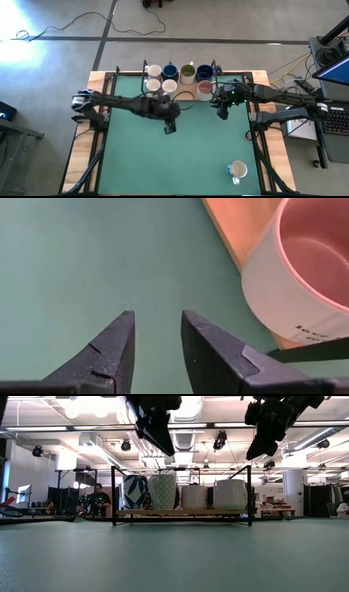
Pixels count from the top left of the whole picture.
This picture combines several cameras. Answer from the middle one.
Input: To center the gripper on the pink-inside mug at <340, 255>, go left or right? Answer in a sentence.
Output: To center on the pink-inside mug at <340, 255>, the arm must translate right.
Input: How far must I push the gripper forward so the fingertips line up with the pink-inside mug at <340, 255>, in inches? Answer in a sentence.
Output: The gripper's remaining advance to be level with the pink-inside mug at <340, 255> is 5 in.
